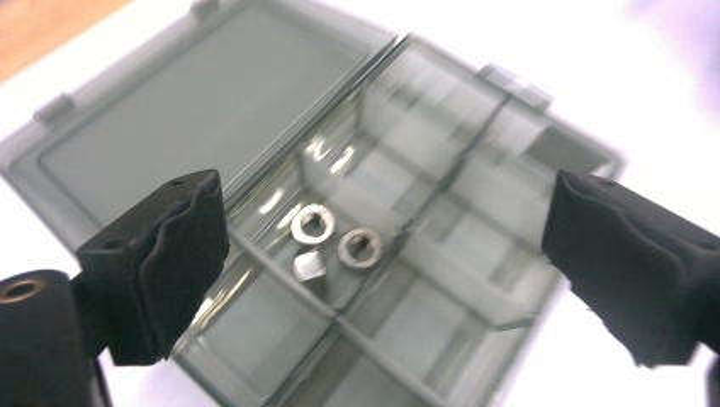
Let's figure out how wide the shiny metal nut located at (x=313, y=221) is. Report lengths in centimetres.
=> 2.2
